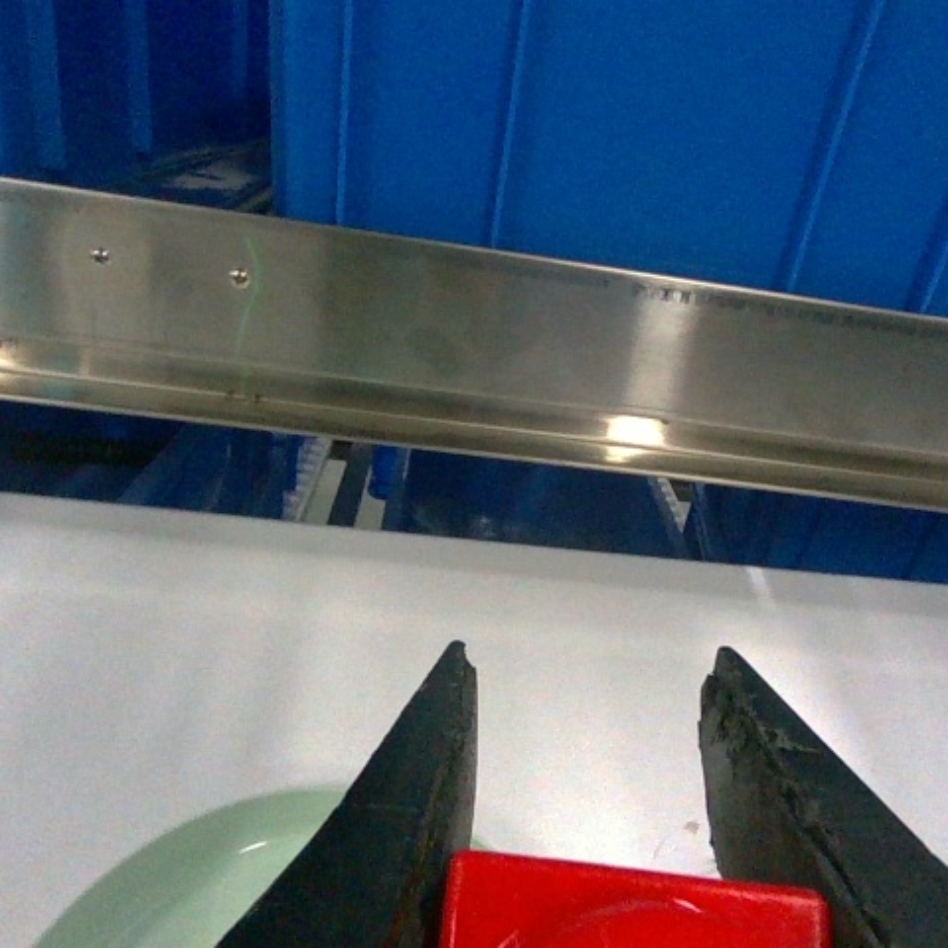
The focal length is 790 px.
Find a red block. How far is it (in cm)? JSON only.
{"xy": [506, 899], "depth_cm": 6.6}
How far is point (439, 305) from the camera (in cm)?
34.2
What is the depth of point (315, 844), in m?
0.07
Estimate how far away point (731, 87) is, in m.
0.31
